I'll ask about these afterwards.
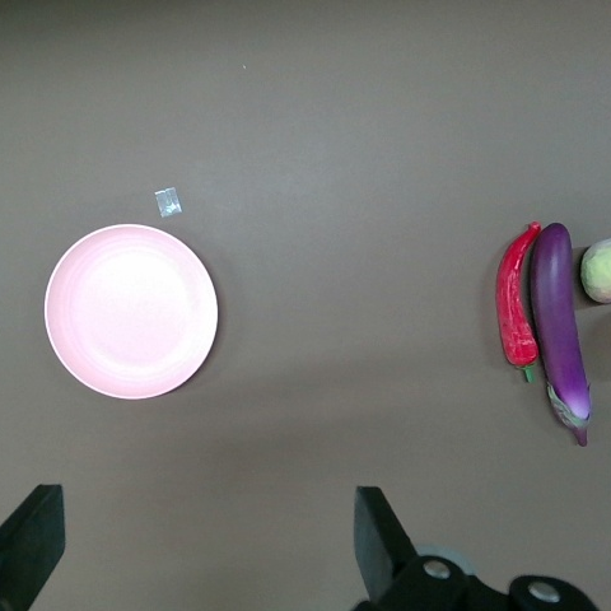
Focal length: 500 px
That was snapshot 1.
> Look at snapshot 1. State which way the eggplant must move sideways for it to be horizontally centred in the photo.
Left
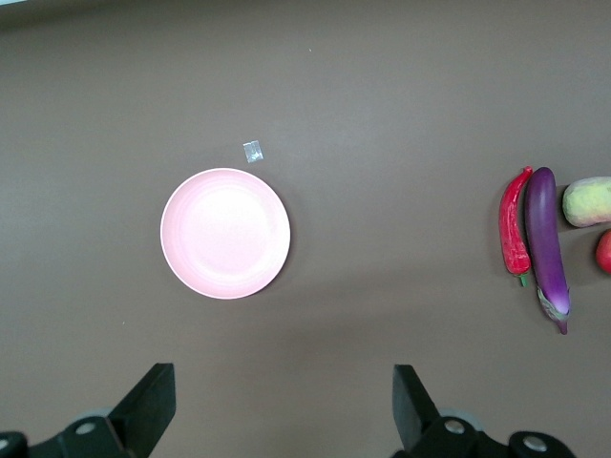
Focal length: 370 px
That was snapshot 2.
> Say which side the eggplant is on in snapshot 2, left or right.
Right
